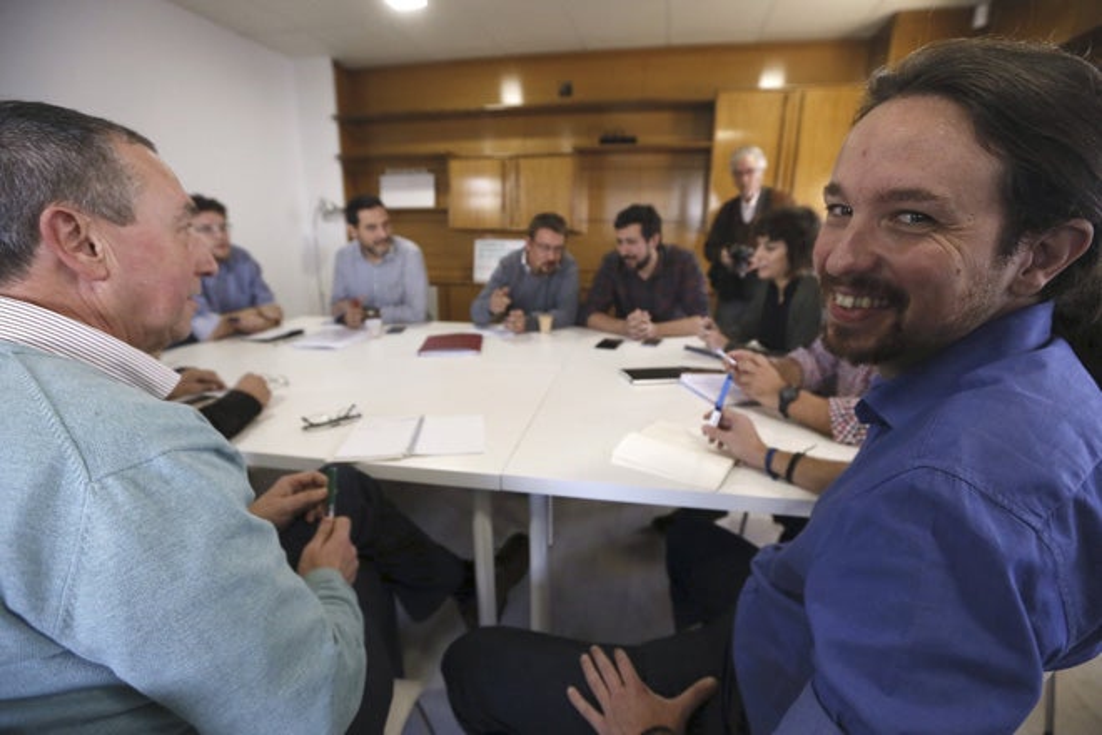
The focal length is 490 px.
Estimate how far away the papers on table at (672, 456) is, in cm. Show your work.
Endpoints: (621, 438), (731, 470)
Actual size ≈ 25.5 cm
Apparent size = sqrt((731 - 621)^2 + (470 - 438)^2) = 115 px
Distance from the camera = focal length * actual size / apparent size = 490 * 25.5 / 115 = 108.7 cm
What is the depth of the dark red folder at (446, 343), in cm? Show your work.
Endpoints: (421, 344), (482, 342)
Actual size ≈ 26.3 cm
Apparent size = sqrt((482 - 421)^2 + (344 - 342)^2) = 61 px
Distance from the camera = focal length * actual size / apparent size = 490 * 26.3 / 61 = 211.3 cm
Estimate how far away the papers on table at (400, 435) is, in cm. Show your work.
Endpoints: (344, 440), (485, 434)
Actual size ≈ 35.3 cm
Apparent size = sqrt((485 - 344)^2 + (440 - 434)^2) = 141 px
Distance from the camera = focal length * actual size / apparent size = 490 * 35.3 / 141 = 122.7 cm
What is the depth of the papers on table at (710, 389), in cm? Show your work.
Endpoints: (679, 380), (750, 403)
Actual size ≈ 23.6 cm
Apparent size = sqrt((750 - 679)^2 + (403 - 380)^2) = 75 px
Distance from the camera = focal length * actual size / apparent size = 490 * 23.6 / 75 = 154.2 cm
